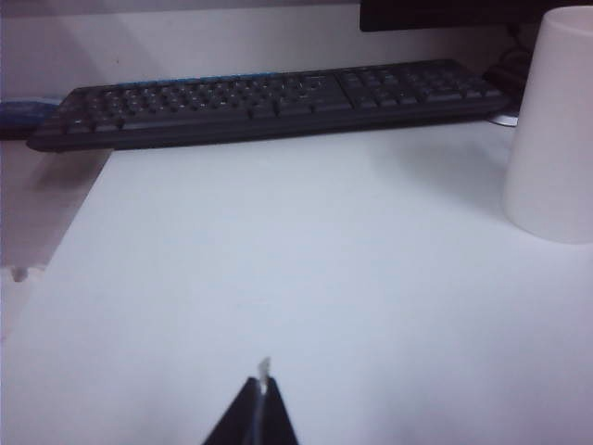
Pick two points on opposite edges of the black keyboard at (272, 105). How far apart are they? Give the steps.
True size ≈ 42.5 cm
Opposite edges: (44, 123), (496, 89)
Apparent size = √((496 - 44)² + (123 - 89)²) = 453 px
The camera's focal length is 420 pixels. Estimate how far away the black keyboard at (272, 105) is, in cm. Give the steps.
Depth = focal length × true size / apparent size = 420 × 42.5 / 453 = 39.4 cm
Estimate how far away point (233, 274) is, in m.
0.25
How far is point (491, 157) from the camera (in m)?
0.36
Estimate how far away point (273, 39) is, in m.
0.56
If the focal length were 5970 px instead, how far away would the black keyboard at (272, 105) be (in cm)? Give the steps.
Depth = focal length × true size / apparent size = 5970 × 42.5 / 453 = 560.1 cm
